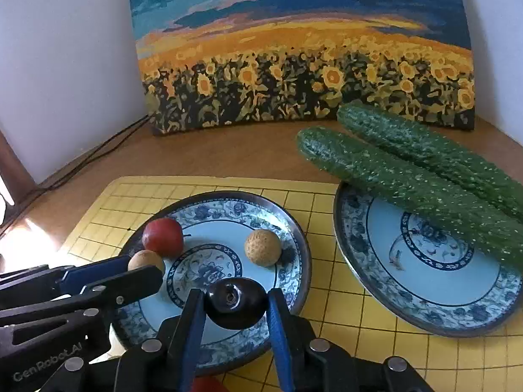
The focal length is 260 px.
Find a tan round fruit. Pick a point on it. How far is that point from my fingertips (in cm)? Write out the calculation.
Where the fingertips would meet: at (240, 299), depth ≈ 12.9 cm
Tan round fruit: at (263, 245), depth ≈ 16.3 cm
Forward = object depth - fingertip depth = 16.3 - 12.9 = 3.4 cm
Right of the fingertips ≈ 1.5 cm
Down from the fingertips ≈ -2.6 cm
Distance = √(forward² + right² + down²) = √(3.4² + 1.5² + (-2.6)²) = 4.5 cm
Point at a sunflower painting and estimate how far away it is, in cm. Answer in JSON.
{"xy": [244, 33], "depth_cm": 26.9}
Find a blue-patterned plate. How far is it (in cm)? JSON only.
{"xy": [442, 285], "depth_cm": 12.9}
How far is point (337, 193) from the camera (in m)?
0.183
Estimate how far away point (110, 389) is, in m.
0.062
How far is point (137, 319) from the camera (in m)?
0.165
